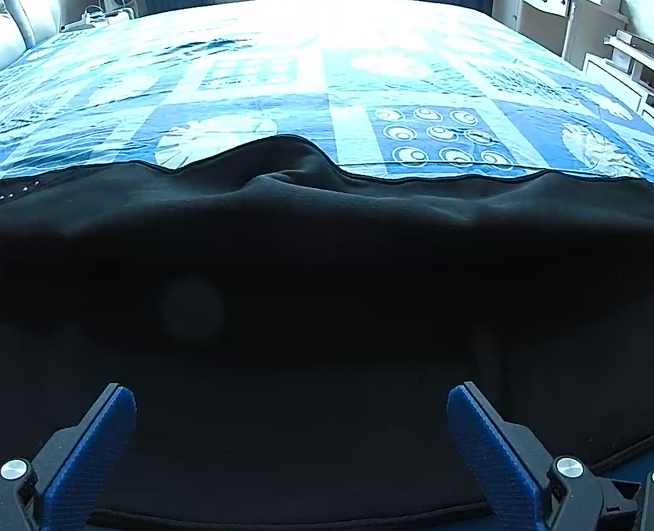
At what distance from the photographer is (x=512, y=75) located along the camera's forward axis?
61.7 cm

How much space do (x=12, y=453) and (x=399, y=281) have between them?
254mm

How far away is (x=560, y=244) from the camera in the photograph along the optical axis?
9.47 inches

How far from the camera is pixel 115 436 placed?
0.090 meters

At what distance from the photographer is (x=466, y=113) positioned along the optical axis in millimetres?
454

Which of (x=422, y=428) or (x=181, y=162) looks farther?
(x=181, y=162)

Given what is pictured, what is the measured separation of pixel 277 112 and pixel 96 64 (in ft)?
2.117

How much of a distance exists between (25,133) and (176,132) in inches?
12.96

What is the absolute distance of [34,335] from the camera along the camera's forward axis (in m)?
0.193

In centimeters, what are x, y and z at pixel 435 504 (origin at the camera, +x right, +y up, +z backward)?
(5.4, -11.1, -15.1)

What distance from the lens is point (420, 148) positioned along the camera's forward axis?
381 millimetres

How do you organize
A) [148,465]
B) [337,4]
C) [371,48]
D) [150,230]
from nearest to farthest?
[148,465], [150,230], [371,48], [337,4]

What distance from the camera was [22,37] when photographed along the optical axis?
38.06 inches

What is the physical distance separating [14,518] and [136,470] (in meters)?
0.134

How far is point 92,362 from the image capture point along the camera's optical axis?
0.616 feet

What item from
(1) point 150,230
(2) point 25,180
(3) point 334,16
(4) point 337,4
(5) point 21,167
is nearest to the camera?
(1) point 150,230

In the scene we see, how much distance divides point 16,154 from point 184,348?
485mm

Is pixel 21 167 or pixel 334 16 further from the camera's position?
pixel 334 16

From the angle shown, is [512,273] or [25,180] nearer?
[512,273]

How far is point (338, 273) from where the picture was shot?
9.00 inches

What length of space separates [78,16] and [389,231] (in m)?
2.587

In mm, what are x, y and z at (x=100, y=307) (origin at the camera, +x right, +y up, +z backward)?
(-140, -26, -209)

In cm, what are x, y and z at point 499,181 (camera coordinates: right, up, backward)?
(15.1, 7.3, -30.8)
